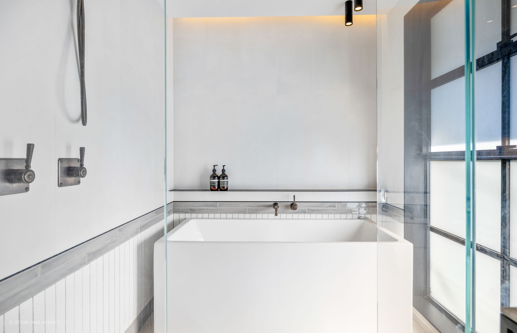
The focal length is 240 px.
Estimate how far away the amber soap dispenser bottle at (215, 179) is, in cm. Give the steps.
Edges: (214, 165), (214, 190)
Physical span ≈ 22.7 cm
Span in the image = 190 - 165 = 25 px
Depth = focal length * physical span / span in the image = 240 * 22.7 / 25 = 217.9 cm
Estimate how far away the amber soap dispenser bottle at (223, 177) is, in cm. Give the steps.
Edges: (223, 165), (223, 190)
Physical span ≈ 22.8 cm
Span in the image = 190 - 165 = 25 px
Depth = focal length * physical span / span in the image = 240 * 22.8 / 25 = 218.9 cm
